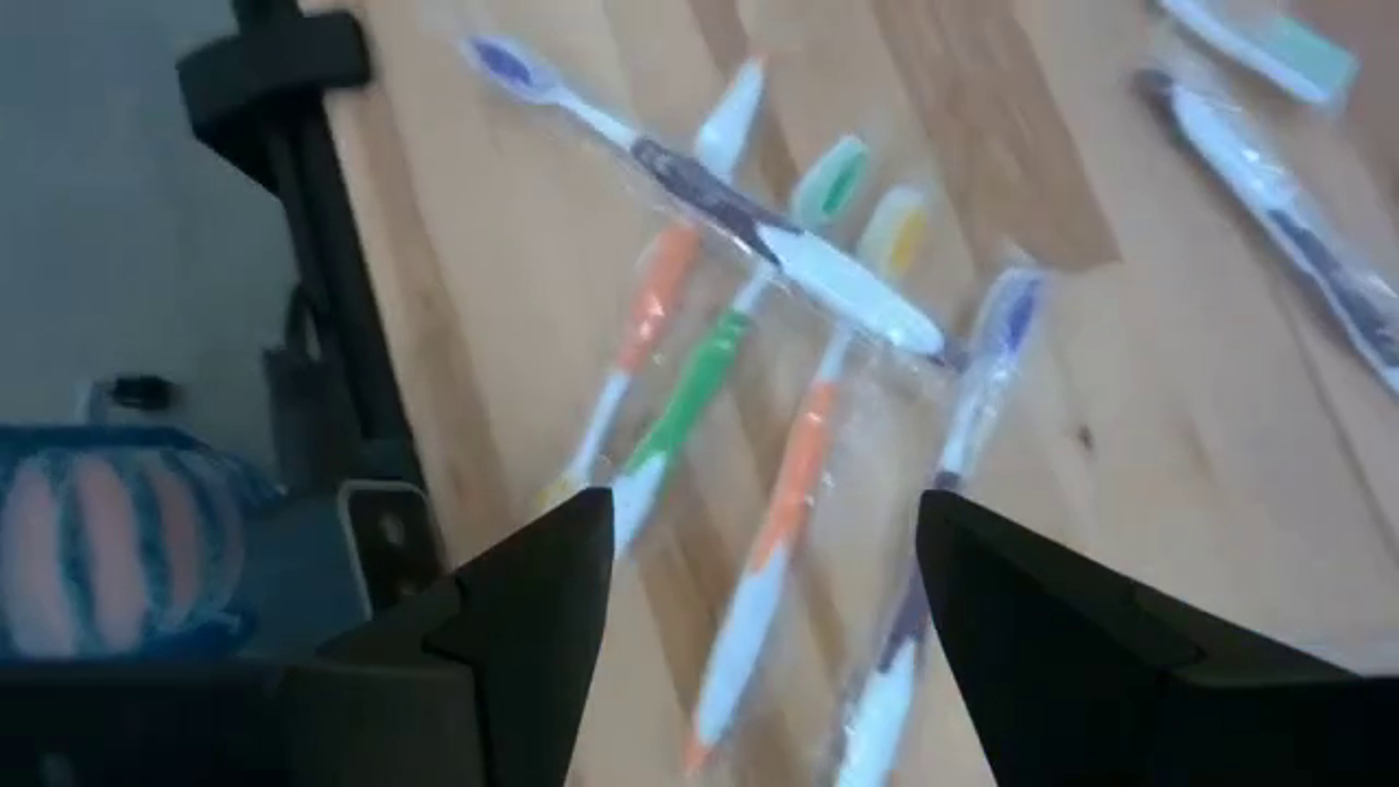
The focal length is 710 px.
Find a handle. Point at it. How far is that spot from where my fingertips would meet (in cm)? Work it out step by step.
Where the fingertips would meet: pixel (768, 518), depth ≈ 10.9 cm
Handle: pixel (672, 252), depth ≈ 22.3 cm
Ahead = object depth - fingertip depth = 22.3 - 10.9 = 11.4 cm
Right of the fingertips ≈ -1.9 cm
Down from the fingertips ≈ -6.4 cm
Straight-line distance = √(ahead² + right² + down²) = √(11.4² + (-1.9)² + (-6.4)²) = 13.2 cm
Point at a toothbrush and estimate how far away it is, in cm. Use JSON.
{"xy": [897, 228], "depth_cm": 22.6}
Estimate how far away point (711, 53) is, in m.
0.238
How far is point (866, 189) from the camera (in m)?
0.230
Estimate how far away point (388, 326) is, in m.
0.224
